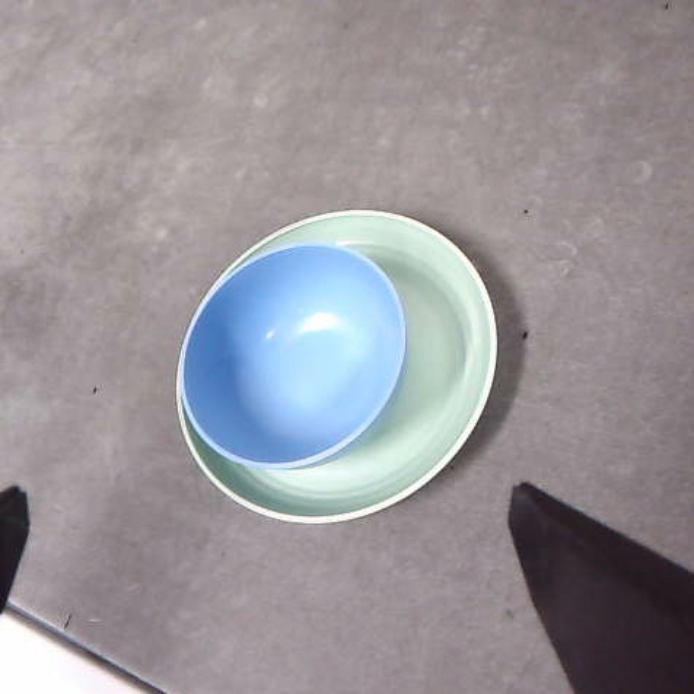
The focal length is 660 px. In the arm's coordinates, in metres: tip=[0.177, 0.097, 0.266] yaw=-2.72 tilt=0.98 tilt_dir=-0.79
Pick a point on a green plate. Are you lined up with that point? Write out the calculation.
Green plate: pixel (429, 416)
Going straight down, the gripper lands at: (505, 640)
Error right in the image ≈ -0.020 m
Error up in the image ≈ 0.115 m
Image right, in the arm's axes = (cos(yaw), sin(yaw)) = (cos(-2.72), sin(-2.72)) = (-0.912, -0.409)
Image up, in the arm's axes = (-sin(yaw), cos(yaw)) = (0.409, -0.912)
Move = error right · image right + error up · image up = -0.020 · (-0.912, -0.409) + 0.115 · (0.409, -0.912) = (0.065, -0.097) m
New position = tip + move = (0.177, 0.097) + (0.065, -0.097) = (0.242, 0.000) m
Length of the move = √(0.065² + (-0.097)²) = 0.117 m
Lined up (within 0.02 m)? 0.117 ≥ 0.02, so no
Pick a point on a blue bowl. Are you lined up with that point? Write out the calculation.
Blue bowl: pixel (293, 349)
Going straight down, the gripper lands at: (505, 640)
Error right in the image ≈ -0.098 m
Error up in the image ≈ 0.172 m
Image right, in the arm's axes = (cos(yaw), sin(yaw)) = (cos(-2.72), sin(-2.72)) = (-0.912, -0.409)
Image up, in the arm's axes = (-sin(yaw), cos(yaw)) = (0.409, -0.912)
Move = error right · image right + error up · image up = -0.098 · (-0.912, -0.409) + 0.172 · (0.409, -0.912) = (0.160, -0.117) m
New position = tip + move = (0.177, 0.097) + (0.160, -0.117) = (0.337, -0.020) m
Length of the move = √(0.160² + (-0.117)²) = 0.198 m
Lined up (within 0.02 m)? 0.198 ≥ 0.02, so no
